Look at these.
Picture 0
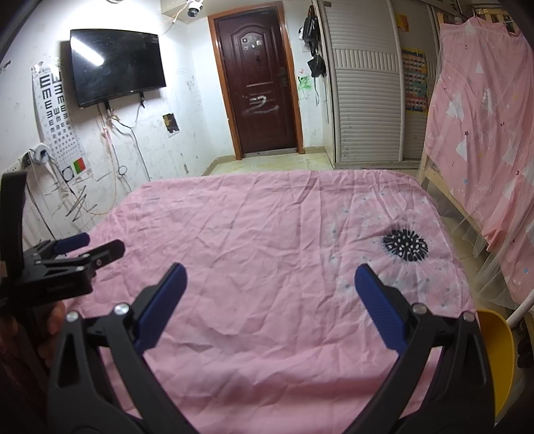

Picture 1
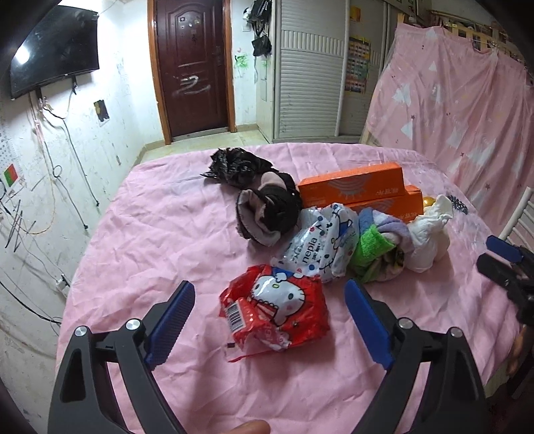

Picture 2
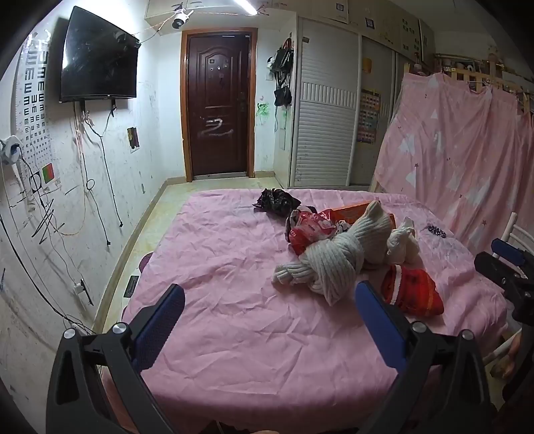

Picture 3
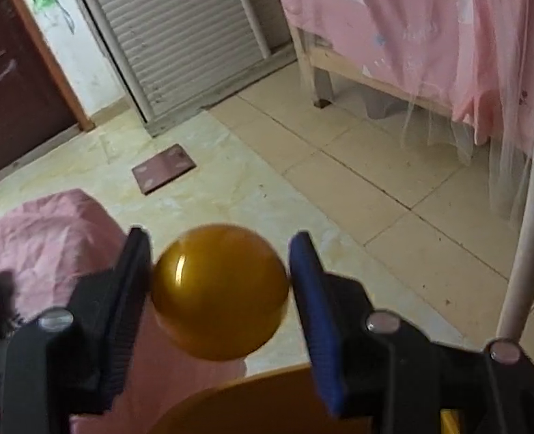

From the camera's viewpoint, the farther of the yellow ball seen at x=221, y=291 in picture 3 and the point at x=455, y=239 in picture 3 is the point at x=455, y=239 in picture 3.
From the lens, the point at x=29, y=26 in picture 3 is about 1.99 m away.
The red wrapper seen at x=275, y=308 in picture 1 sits 0.10 m from the camera.
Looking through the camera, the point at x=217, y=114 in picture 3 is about 2.08 m away.
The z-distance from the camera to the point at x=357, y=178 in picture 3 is 1.41 m.
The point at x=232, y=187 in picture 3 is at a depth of 1.60 m.
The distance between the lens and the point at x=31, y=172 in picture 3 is 2.31 m.
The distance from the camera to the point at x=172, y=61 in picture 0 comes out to 1.51 m.
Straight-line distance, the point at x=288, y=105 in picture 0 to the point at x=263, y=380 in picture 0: 2.64 m.
